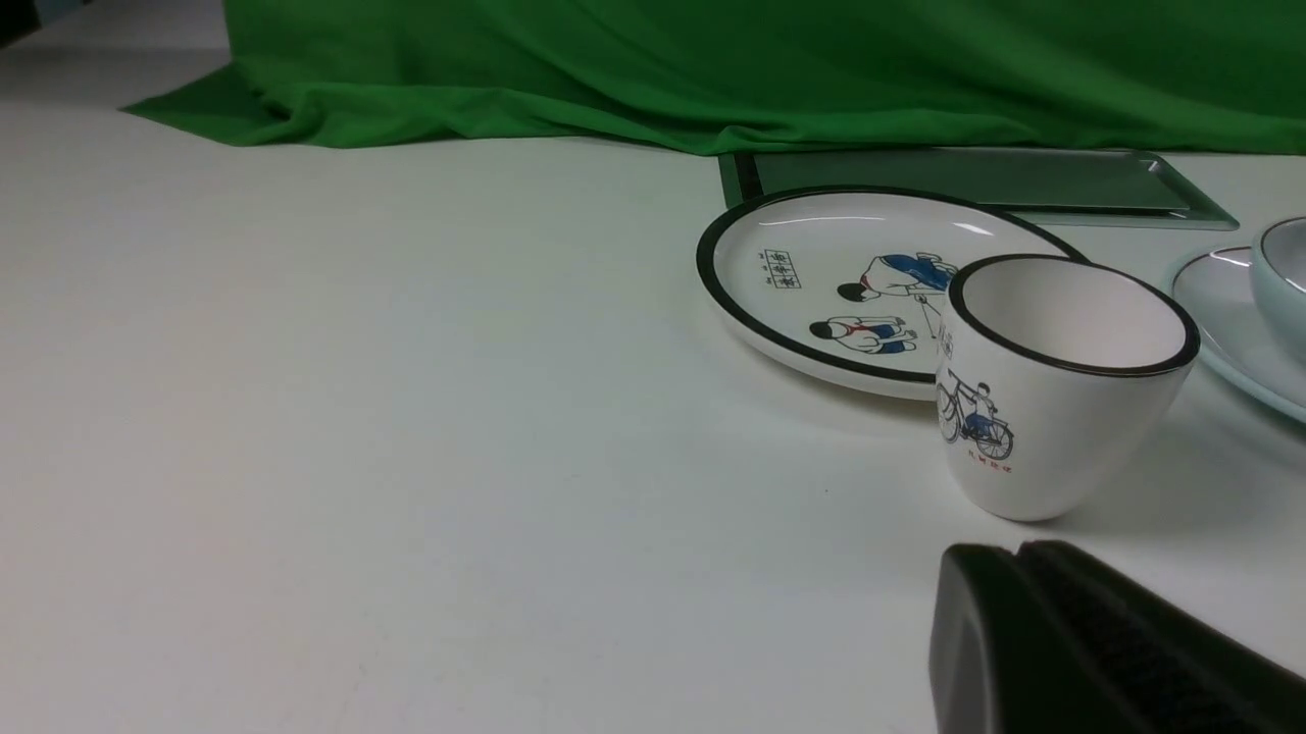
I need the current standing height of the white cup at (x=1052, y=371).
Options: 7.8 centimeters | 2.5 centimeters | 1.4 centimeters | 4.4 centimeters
7.8 centimeters
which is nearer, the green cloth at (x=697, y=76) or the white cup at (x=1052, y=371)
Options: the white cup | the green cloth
the white cup
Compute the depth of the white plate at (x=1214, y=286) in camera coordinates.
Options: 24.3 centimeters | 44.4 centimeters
44.4 centimeters
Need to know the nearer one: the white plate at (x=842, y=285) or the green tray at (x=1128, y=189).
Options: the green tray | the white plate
the white plate
